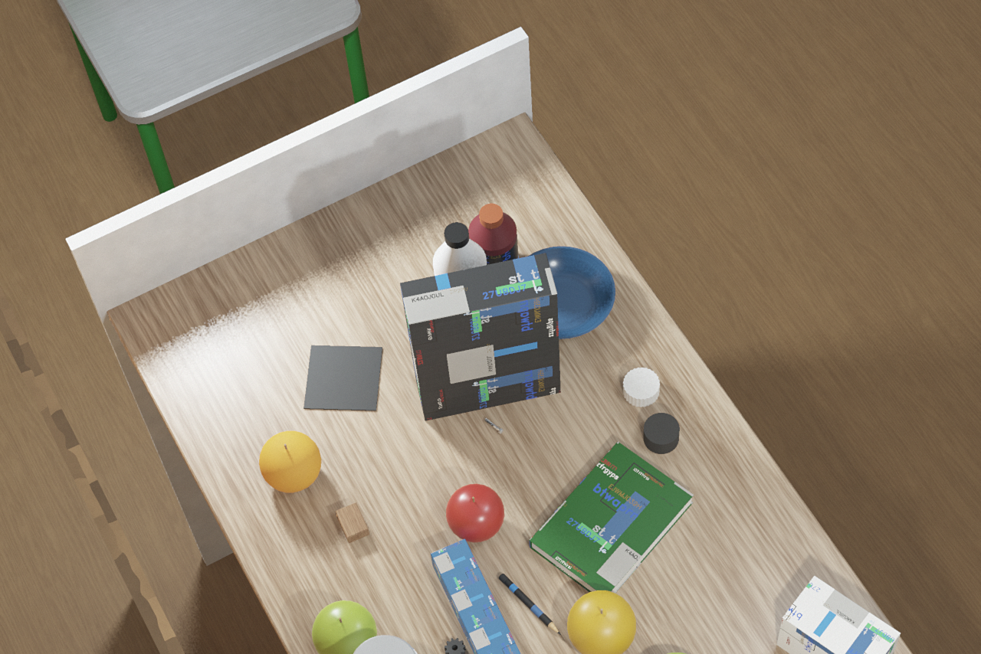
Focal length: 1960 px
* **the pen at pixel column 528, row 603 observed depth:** 7.6 feet
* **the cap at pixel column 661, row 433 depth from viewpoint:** 7.9 feet
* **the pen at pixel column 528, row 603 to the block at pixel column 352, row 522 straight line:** 0.8 feet
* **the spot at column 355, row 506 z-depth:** 7.8 feet
